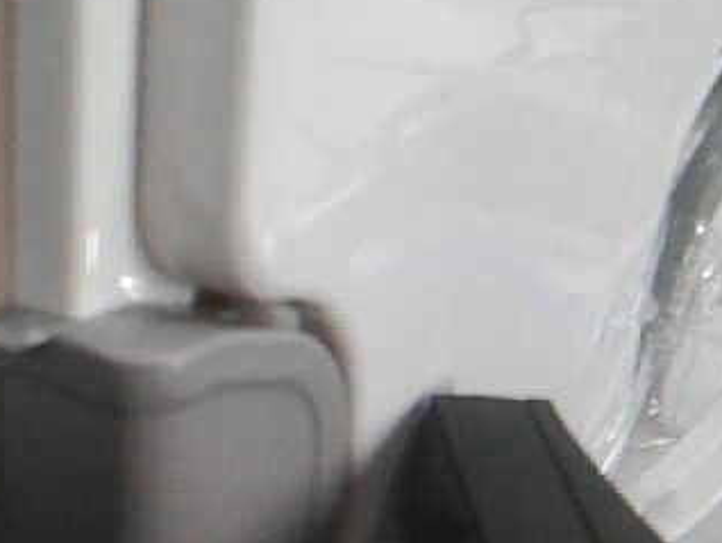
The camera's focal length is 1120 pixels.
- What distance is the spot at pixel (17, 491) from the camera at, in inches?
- about 3.4in
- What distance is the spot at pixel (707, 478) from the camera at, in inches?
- about 8.8in
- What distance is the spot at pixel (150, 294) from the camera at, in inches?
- about 3.6in
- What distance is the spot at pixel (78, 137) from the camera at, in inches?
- about 3.3in
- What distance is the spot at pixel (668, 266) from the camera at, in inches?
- about 6.4in
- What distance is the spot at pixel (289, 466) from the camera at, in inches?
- about 3.8in
